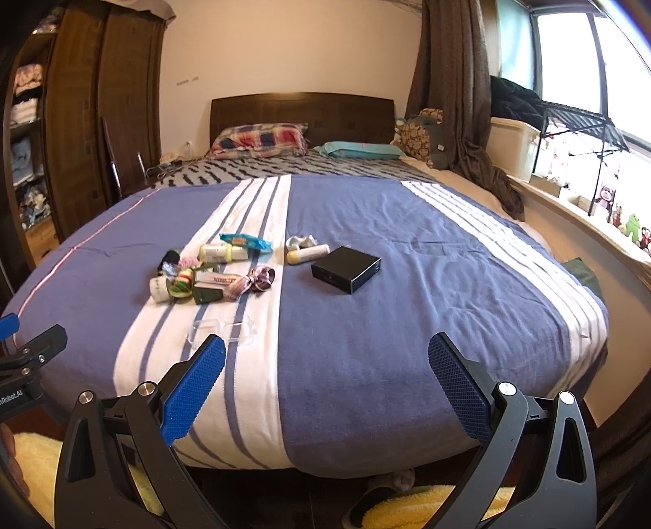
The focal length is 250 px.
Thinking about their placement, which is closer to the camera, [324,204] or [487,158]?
[324,204]

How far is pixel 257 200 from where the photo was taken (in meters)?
0.692

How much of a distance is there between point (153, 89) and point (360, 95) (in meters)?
1.822

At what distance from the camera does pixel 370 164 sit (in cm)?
138.3

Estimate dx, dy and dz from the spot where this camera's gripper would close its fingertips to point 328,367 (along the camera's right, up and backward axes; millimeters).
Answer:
(3, -60, -104)

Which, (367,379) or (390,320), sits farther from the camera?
(390,320)

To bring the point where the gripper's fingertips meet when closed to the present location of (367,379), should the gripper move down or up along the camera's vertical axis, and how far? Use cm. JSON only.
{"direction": "down", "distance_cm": 7.1}

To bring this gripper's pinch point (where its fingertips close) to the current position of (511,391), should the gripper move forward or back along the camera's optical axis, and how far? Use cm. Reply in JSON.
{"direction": "back", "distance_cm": 7.2}

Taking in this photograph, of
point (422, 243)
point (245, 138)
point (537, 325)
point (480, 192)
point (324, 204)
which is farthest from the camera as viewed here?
point (245, 138)

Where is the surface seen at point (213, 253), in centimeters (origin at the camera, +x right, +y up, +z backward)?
(-18.0, 2.5, -37.9)

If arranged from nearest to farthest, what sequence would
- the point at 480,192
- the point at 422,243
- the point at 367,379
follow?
1. the point at 367,379
2. the point at 422,243
3. the point at 480,192

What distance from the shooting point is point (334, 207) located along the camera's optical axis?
0.624 meters

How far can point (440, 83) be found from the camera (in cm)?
132.4

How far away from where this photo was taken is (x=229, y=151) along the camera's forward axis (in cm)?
144.8

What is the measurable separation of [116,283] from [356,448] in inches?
17.52

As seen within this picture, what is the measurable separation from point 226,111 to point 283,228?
5.775ft

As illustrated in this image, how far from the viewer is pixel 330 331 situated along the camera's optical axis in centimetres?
26.8

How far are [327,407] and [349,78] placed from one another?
7.171 feet

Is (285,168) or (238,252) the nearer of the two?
(238,252)

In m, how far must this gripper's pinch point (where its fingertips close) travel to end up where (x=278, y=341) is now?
0.140

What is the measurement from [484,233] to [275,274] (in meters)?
0.548

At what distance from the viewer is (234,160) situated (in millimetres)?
1459

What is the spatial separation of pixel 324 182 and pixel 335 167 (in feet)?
1.265

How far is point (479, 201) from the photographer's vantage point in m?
0.942

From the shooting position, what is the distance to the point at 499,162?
1.072m

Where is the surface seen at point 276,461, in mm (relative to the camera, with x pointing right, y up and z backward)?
(-53, -213, -214)

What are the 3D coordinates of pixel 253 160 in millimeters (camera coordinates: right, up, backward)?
(-452, 685, -1445)
